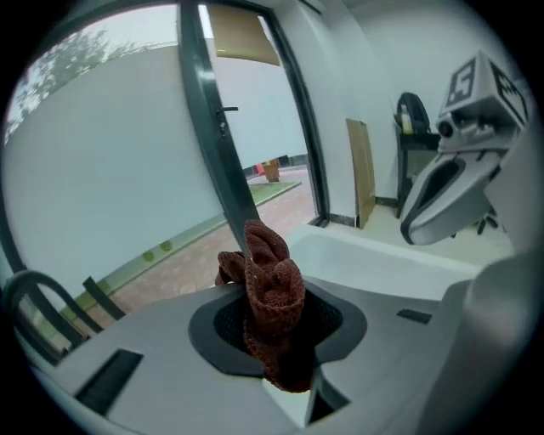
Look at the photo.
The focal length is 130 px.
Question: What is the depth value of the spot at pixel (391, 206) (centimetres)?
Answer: 124 cm.

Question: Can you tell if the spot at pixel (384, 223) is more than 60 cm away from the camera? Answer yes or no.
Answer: Yes.

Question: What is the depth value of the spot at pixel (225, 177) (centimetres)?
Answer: 66 cm.

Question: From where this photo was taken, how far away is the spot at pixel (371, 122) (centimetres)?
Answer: 100 cm.

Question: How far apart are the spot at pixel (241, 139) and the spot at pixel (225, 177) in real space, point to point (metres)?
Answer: 0.27 m.

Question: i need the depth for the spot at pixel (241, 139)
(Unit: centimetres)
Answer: 70 cm.

